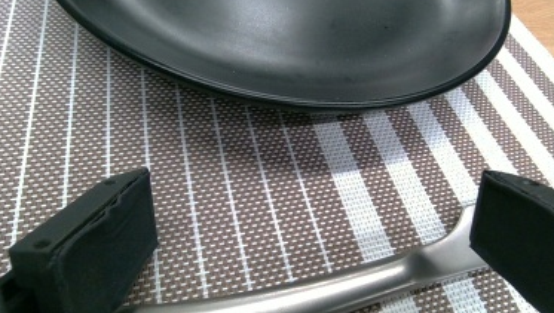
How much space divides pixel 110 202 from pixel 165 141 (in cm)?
5.2

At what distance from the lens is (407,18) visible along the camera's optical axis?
0.160 m

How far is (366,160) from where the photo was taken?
4.88 inches

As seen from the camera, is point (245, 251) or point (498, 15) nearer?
point (245, 251)

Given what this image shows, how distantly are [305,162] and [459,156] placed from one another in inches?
2.59

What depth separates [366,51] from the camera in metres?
0.144

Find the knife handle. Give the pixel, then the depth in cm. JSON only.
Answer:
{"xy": [303, 298], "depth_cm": 9.1}

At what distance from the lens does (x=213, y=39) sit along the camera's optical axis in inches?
5.51

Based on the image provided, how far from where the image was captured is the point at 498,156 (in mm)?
134

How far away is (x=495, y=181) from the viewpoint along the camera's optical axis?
3.03 inches

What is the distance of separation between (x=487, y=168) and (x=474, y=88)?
4.6 cm

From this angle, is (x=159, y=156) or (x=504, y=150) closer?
(x=159, y=156)

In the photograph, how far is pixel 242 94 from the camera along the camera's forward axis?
99 millimetres

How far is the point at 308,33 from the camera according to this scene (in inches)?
5.83

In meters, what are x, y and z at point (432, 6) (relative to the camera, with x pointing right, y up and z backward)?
(0.081, 0.078, -0.165)

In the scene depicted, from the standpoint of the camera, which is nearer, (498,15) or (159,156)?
(159,156)

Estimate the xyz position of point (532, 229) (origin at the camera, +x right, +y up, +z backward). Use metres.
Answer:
(0.055, -0.016, -0.068)

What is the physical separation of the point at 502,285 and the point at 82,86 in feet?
0.549
